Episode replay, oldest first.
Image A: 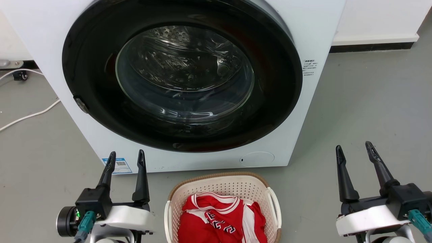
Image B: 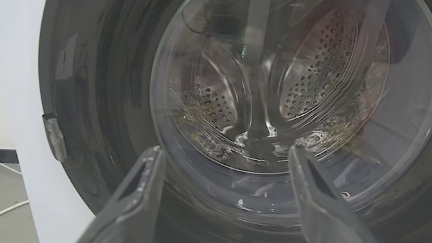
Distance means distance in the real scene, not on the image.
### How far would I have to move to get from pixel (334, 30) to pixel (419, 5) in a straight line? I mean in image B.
84 millimeters

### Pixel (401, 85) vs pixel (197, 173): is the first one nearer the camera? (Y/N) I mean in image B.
Y

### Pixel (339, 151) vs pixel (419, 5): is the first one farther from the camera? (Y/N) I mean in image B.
Y

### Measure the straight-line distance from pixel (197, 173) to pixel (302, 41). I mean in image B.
202 millimeters

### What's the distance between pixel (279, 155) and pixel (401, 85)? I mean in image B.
169 millimeters

